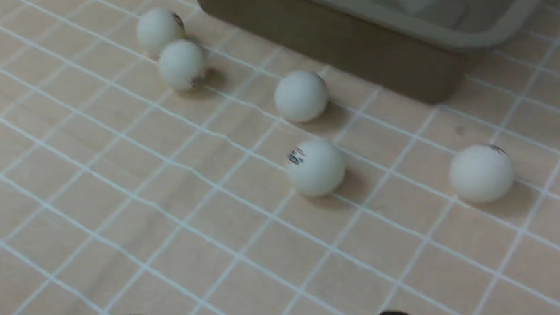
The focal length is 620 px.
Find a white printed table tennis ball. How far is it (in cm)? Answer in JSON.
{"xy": [481, 168], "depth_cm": 39.7}
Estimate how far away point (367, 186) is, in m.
0.44
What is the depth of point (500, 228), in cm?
41.0
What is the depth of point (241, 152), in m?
0.46
